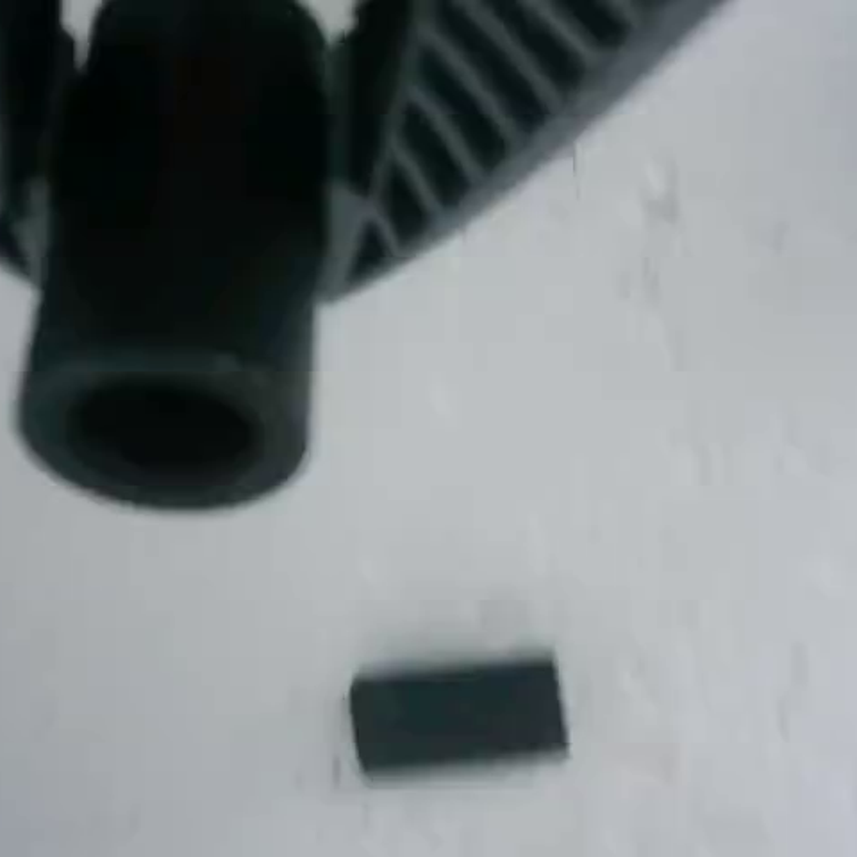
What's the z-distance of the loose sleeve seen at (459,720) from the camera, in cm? about 25.8 centimeters
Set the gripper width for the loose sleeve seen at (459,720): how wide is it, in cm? about 3.1 centimeters
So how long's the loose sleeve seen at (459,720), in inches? about 2.7 inches
